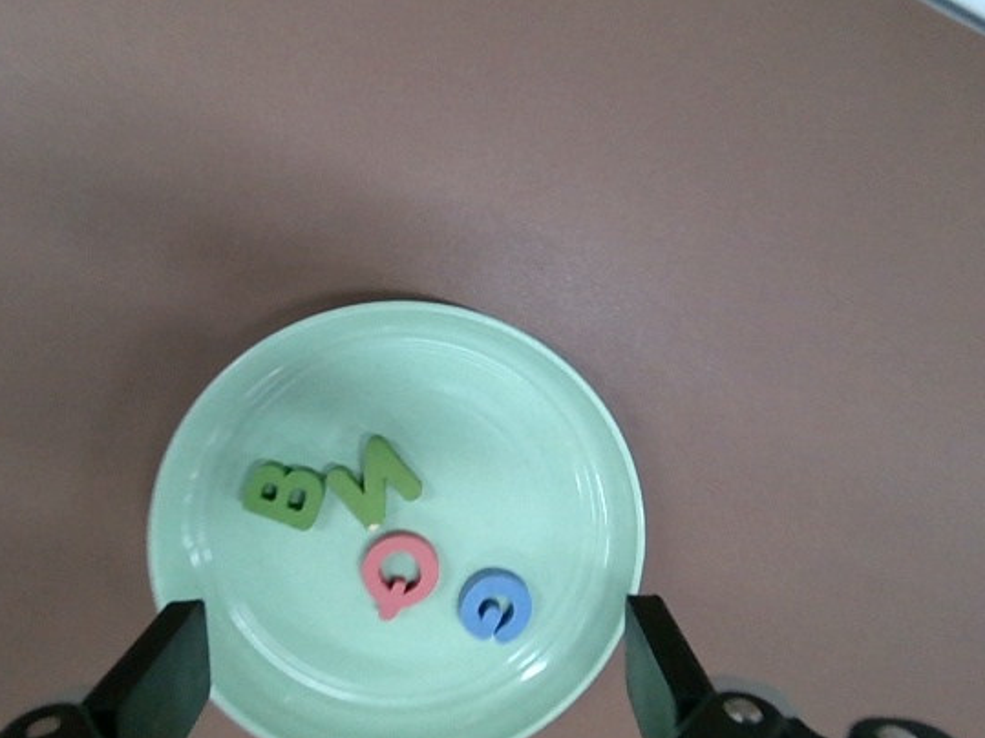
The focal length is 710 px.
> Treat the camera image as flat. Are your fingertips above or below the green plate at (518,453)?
below
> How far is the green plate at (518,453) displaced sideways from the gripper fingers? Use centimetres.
3.5 to the right
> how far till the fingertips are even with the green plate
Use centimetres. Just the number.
13.6
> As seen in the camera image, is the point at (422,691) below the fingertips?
yes
